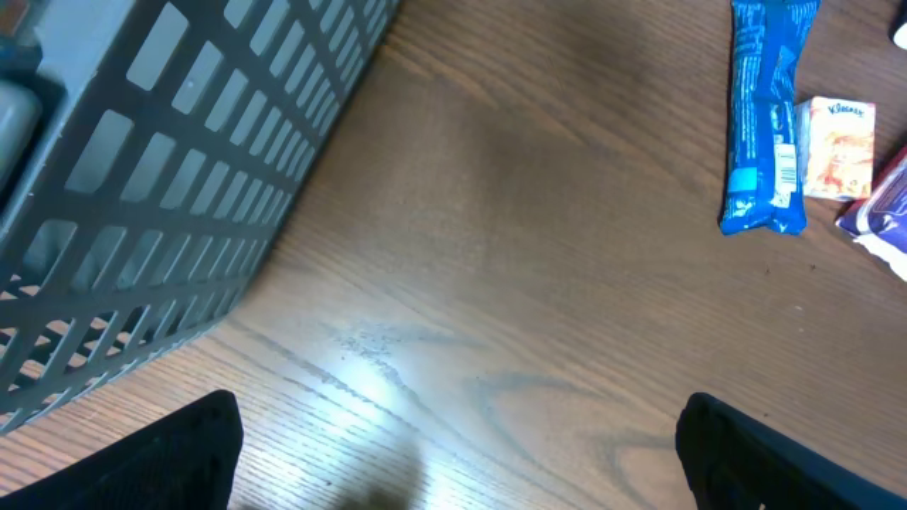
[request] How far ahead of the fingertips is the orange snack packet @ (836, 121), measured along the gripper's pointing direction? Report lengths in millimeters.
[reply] 292 mm
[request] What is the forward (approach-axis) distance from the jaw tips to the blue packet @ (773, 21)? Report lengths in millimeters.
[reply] 332 mm
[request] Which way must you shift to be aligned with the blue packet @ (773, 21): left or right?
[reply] Right
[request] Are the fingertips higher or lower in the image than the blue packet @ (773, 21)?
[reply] Lower
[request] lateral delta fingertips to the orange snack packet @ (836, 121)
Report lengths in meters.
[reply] Right 0.294 m
